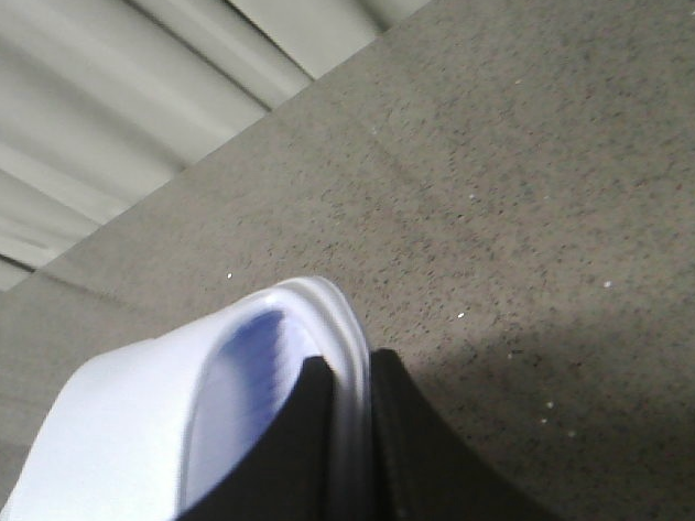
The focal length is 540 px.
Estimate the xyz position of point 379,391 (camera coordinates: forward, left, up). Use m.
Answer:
(0.095, -0.006, -0.023)

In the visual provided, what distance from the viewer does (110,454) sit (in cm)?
16.4

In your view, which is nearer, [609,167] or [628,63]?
[609,167]

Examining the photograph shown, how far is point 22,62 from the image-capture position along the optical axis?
0.625 m

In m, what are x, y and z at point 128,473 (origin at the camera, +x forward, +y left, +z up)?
(0.155, 0.062, -0.060)

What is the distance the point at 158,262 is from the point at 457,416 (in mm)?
465

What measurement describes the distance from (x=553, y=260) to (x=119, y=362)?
9.47 inches

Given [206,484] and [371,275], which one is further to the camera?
[371,275]

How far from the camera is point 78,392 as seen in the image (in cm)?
19.5

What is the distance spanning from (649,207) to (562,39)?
6.52 inches

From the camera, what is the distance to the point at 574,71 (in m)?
0.373

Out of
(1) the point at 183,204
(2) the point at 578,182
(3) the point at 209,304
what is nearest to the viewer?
(2) the point at 578,182

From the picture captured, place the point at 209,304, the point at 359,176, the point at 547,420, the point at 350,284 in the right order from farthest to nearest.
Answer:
the point at 209,304 → the point at 359,176 → the point at 350,284 → the point at 547,420

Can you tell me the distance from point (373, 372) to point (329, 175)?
419 millimetres

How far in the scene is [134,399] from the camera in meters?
0.173

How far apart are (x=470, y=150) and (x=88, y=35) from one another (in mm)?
436

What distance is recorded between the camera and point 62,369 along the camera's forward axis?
27.55 inches

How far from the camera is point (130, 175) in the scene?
75.0 cm

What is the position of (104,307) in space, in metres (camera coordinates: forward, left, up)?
(0.705, 0.314, -0.061)

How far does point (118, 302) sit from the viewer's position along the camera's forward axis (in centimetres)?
68.5

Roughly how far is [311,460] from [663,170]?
0.979 feet

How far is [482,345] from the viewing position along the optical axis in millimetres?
324

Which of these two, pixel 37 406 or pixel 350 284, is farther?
pixel 37 406
